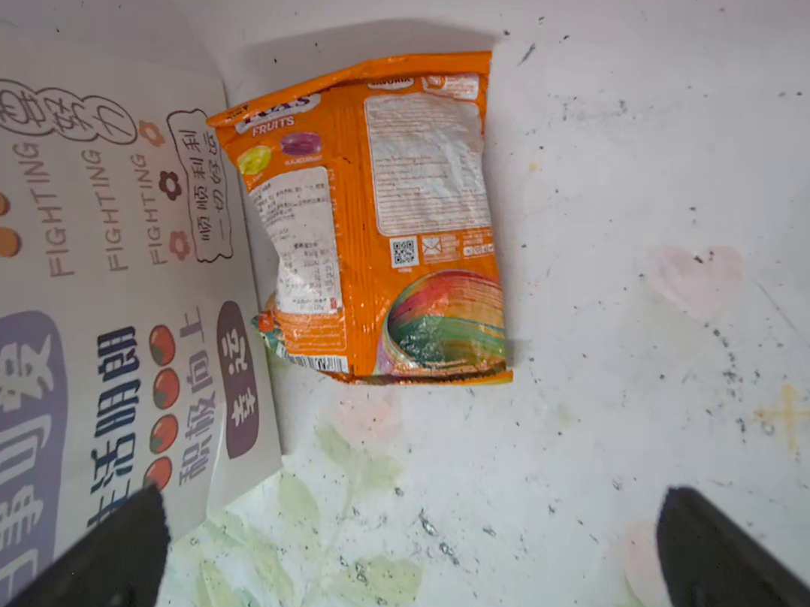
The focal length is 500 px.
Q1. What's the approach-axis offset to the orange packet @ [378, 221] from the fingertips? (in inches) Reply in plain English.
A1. The fingertips would come level with the orange packet @ [378, 221] after a forward move of 5.1 inches.

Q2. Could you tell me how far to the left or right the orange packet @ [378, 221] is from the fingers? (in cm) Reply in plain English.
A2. Measured sideways from the fingers, the position of the orange packet @ [378, 221] is 1.2 centimetres to the left.

